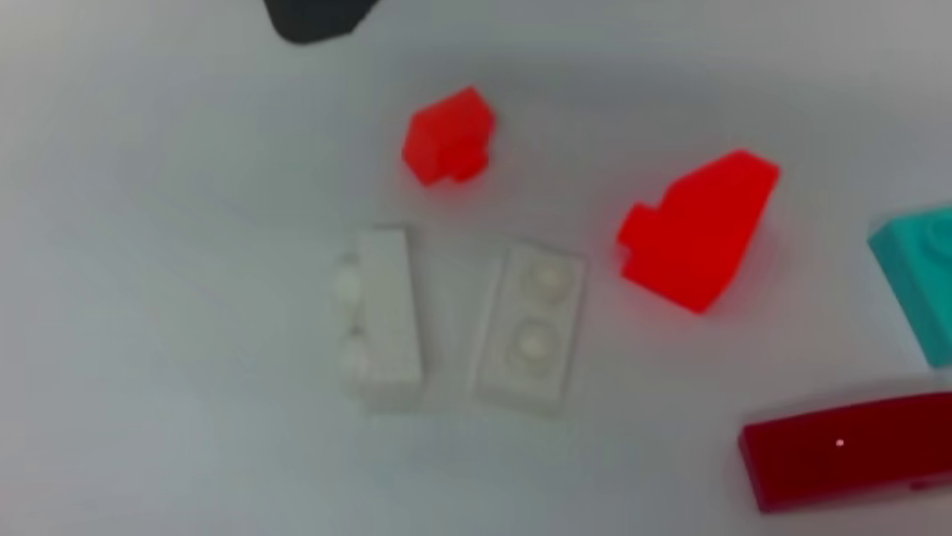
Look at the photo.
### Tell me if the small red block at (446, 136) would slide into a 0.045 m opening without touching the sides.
Yes.

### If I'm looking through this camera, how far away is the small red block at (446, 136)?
21.7 cm.

